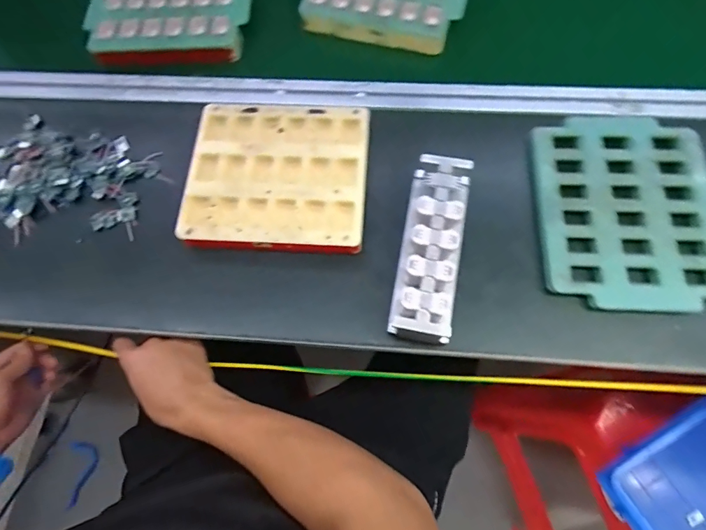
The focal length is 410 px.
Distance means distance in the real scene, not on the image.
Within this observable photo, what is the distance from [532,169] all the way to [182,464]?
0.508 m

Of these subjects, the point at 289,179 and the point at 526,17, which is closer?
the point at 289,179

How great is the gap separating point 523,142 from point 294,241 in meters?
0.299

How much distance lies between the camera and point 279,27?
570 millimetres

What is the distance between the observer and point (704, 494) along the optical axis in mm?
595

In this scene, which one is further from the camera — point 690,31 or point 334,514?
point 690,31

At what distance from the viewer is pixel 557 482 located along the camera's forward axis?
3.114ft

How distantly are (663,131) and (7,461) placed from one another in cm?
86.2

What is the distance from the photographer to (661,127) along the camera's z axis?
48.0 centimetres

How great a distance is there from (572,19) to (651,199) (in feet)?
1.710

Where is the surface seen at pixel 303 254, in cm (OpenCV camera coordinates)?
(-5.4, -1.2, 45.1)

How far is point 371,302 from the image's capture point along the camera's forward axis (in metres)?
0.433

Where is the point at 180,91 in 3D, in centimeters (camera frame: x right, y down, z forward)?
(-22.8, -22.9, 54.8)

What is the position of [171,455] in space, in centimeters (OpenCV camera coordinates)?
(-20.4, 21.5, 46.6)

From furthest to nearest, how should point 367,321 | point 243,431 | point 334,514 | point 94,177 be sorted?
point 94,177
point 367,321
point 243,431
point 334,514

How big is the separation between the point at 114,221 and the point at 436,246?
36.6cm

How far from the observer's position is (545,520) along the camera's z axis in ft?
2.787

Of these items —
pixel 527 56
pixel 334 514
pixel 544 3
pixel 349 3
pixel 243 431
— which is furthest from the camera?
pixel 527 56

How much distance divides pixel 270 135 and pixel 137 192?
0.176 meters

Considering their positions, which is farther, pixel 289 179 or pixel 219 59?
pixel 219 59

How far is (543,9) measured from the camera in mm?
742

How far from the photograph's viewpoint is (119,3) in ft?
1.887

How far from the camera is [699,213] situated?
17.25 inches
